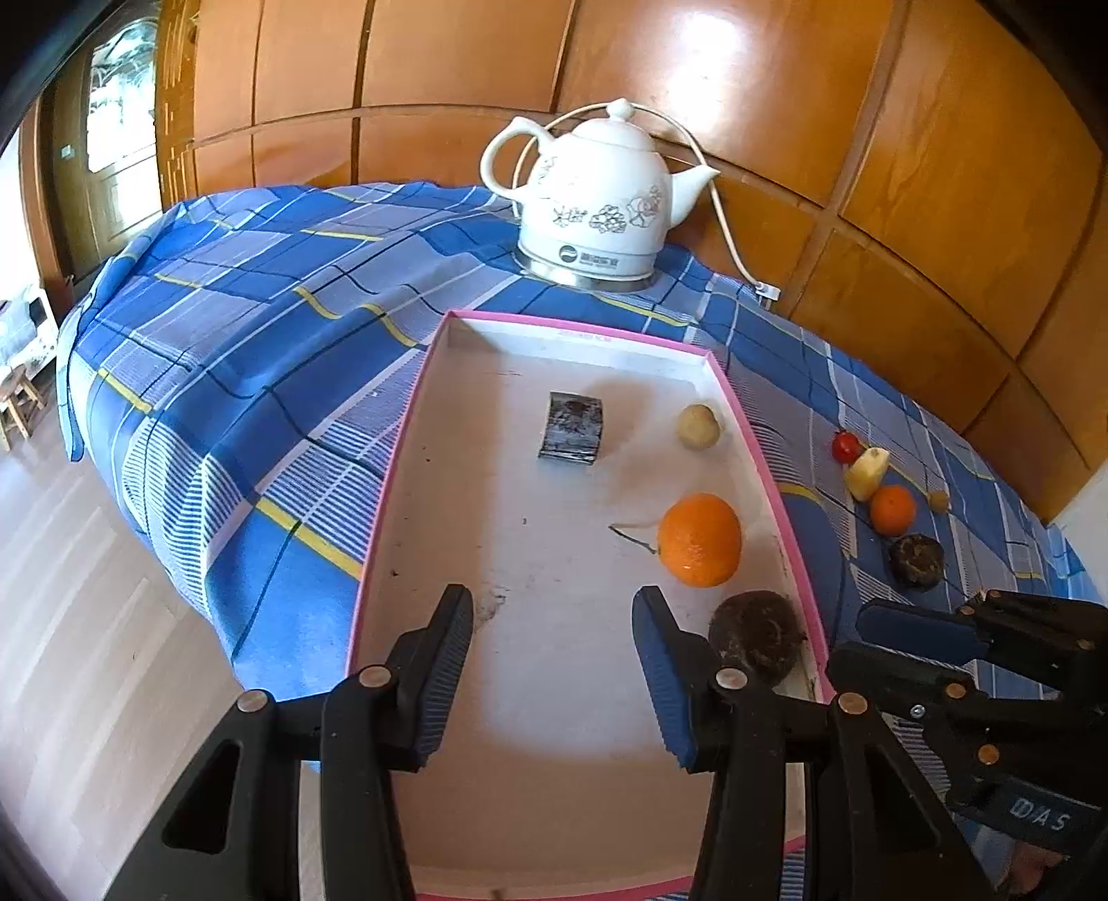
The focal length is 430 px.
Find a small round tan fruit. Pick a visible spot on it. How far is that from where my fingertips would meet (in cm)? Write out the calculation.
Where the fingertips would meet: at (550, 594), depth ≈ 13.1 cm
Small round tan fruit: at (698, 430), depth ≈ 24.0 cm
Ahead = object depth - fingertip depth = 24.0 - 13.1 = 10.9 cm
Right of the fingertips ≈ 8.7 cm
Down from the fingertips ≈ -6.6 cm
Total distance = sqrt(ahead^2 + right^2 + down^2) = sqrt(10.9^2 + 8.7^2 + (-6.6)^2) = 15.4 cm
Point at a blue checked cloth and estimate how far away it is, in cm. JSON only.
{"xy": [240, 361], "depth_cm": 23.2}
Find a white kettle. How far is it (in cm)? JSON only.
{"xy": [602, 202], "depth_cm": 31.5}
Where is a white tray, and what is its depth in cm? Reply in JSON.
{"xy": [552, 789], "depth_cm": 12.6}
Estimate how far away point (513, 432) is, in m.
0.235
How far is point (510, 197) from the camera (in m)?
0.361
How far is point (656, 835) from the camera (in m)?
0.117
